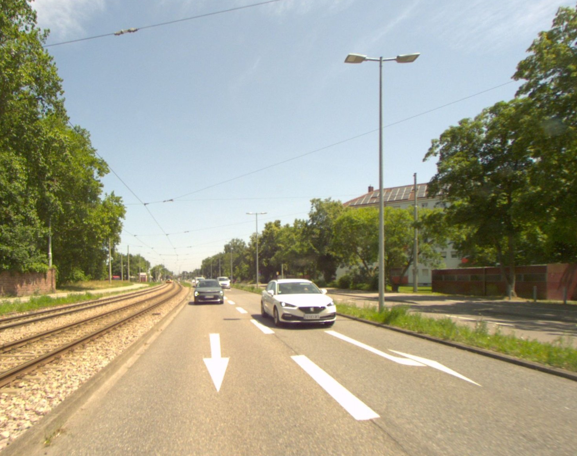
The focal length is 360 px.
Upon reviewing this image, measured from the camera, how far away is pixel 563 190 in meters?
22.1

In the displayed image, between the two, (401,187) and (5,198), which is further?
(401,187)

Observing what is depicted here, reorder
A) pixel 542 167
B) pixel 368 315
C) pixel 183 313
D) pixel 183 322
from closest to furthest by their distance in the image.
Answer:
pixel 183 322, pixel 368 315, pixel 183 313, pixel 542 167

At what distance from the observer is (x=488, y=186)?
84.9ft

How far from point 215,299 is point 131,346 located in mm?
14032

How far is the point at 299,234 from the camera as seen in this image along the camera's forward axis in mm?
68987

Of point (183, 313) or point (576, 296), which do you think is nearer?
point (183, 313)

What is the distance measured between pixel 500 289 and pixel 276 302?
2306cm

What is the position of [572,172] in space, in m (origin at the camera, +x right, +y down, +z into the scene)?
(14.39, -2.62, 23.36)

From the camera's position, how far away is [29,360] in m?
6.07

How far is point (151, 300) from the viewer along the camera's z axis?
24.4 m

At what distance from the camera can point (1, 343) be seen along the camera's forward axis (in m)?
7.26

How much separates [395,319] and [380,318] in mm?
1222

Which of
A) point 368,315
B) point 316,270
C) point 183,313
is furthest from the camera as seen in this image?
point 316,270

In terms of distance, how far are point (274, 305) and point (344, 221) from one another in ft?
98.4

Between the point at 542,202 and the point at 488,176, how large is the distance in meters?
6.52

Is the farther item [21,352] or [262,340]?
[262,340]

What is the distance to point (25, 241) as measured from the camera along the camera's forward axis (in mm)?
21901

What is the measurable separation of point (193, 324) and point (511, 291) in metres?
20.5

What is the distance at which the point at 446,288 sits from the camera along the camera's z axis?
34628 millimetres

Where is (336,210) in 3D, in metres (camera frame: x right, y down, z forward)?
(6.10, -2.31, 54.93)

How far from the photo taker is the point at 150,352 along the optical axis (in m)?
7.32

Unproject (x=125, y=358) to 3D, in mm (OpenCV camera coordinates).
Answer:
(-3253, 2566, 6306)
